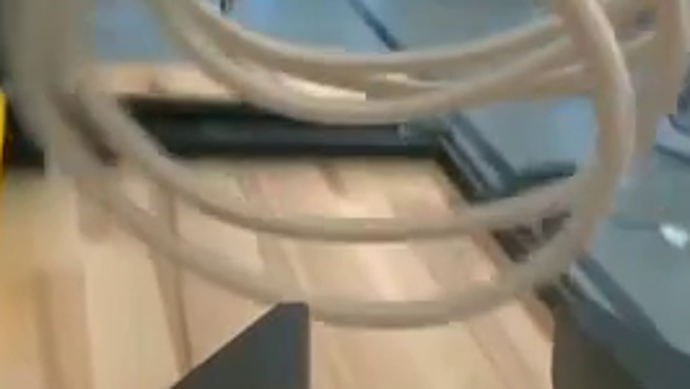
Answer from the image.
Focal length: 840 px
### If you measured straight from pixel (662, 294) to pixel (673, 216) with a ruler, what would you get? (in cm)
About 47.5 cm.

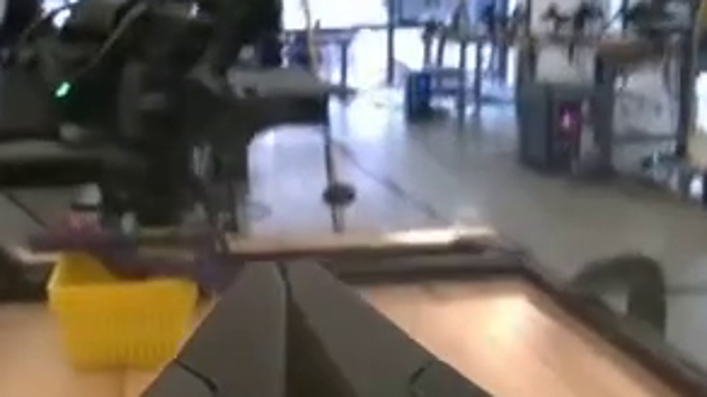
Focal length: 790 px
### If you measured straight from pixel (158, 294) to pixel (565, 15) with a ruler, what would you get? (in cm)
About 498.6 cm.

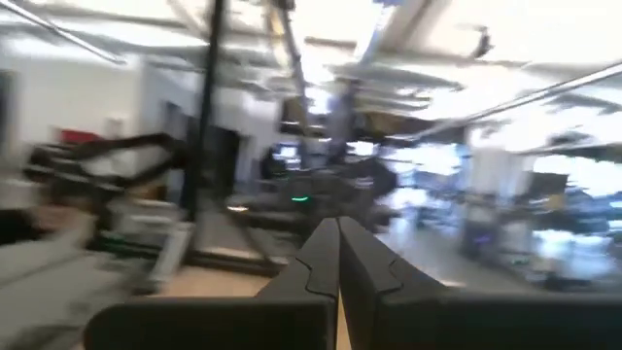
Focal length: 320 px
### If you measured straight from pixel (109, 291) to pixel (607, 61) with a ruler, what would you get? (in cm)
About 542.3 cm.

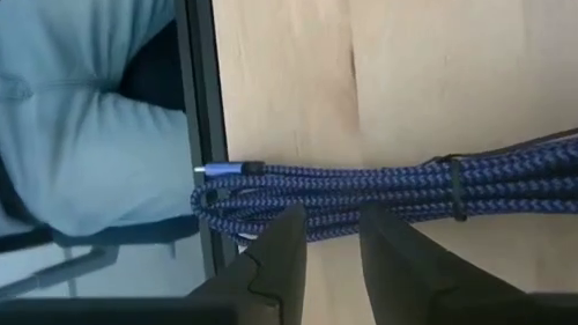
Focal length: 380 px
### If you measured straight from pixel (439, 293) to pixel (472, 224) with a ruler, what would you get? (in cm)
About 5.0 cm.

